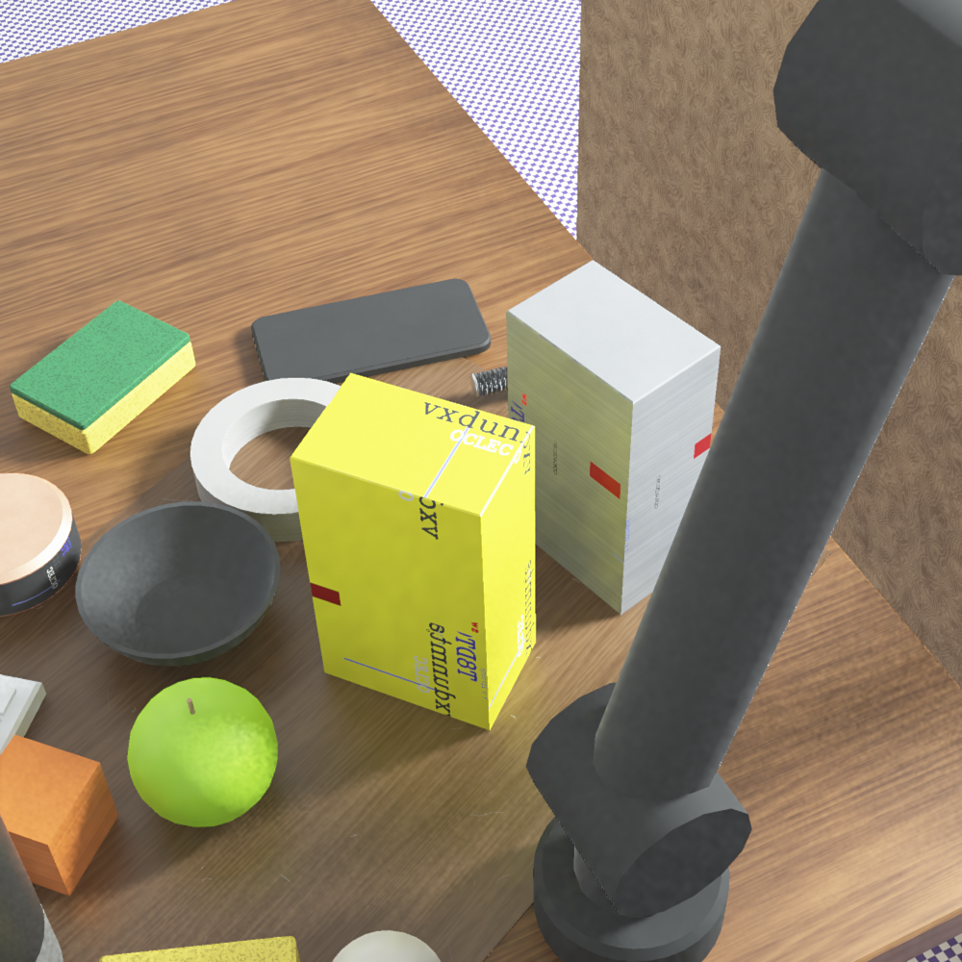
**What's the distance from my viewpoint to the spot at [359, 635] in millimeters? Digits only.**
835

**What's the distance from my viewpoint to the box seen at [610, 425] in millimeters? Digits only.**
804

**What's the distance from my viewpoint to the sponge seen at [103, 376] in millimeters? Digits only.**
1003

